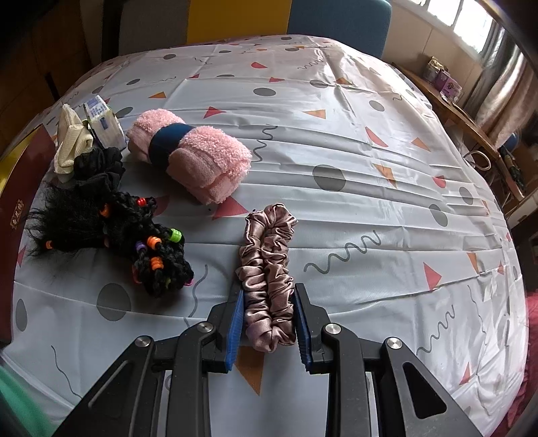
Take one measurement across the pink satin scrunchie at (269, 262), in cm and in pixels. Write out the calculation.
True size ≈ 3.1 cm
Opposite edges: (238, 277), (292, 278)
Apparent size = √((292 − 238)² + (278 − 277)²) = 54 px
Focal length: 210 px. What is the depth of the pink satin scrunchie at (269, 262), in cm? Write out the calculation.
Distance = focal length × true size ÷ apparent size = 210 × 3.1 ÷ 54 = 12.1 cm
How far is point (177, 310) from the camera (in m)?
0.111
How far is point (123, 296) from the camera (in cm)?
10.7
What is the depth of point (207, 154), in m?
0.120
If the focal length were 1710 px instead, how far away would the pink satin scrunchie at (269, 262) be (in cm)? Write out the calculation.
Distance = focal length × true size ÷ apparent size = 1710 × 3.1 ÷ 54 = 98.2 cm
